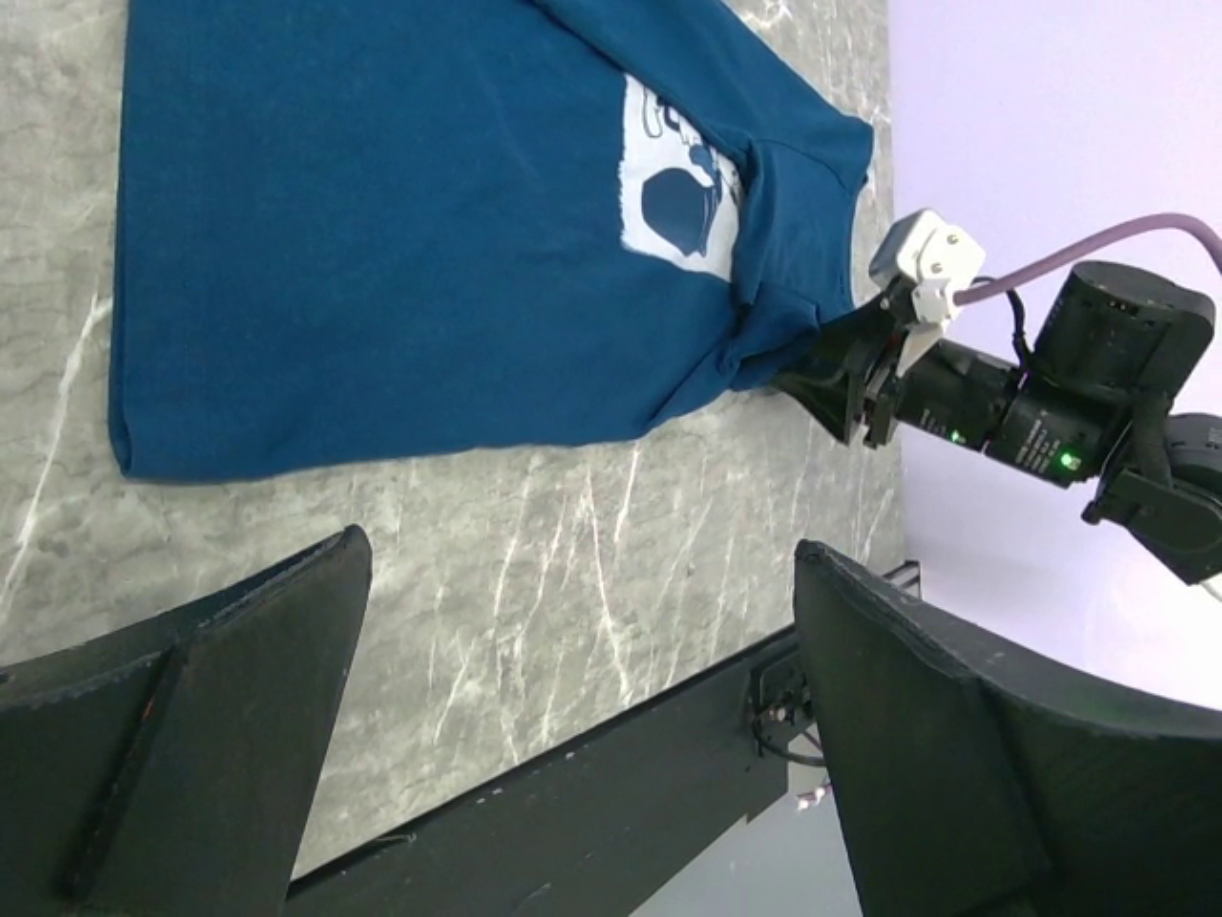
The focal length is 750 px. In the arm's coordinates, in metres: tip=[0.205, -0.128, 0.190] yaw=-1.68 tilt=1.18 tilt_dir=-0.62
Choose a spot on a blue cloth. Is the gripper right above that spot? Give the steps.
Blue cloth: at (422, 228)
Going straight down, the gripper lands at: (200, 526)
Offset right in the picture ≈ 0.084 m
Offset up in the picture ≈ 0.131 m
Picture right, in the arm's axes = (cos(yaw), sin(yaw)) = (cos(-1.68), sin(-1.68)) = (-0.109, -0.994)
Picture up, in the arm's axes = (-sin(yaw), cos(yaw)) = (0.994, -0.109)
Move = offset right * picture right + offset up * picture up = 0.084 * (-0.109, -0.994) + 0.131 * (0.994, -0.109) = (0.121, -0.098) m
Target = tip + move = (0.205, -0.128) + (0.121, -0.098) = (0.326, -0.226) m
Distance to move = sqrt(0.121^2 + (-0.098)^2) = 0.156 m
Lined up (within 0.02 m)? 0.156 >= 0.02, so no
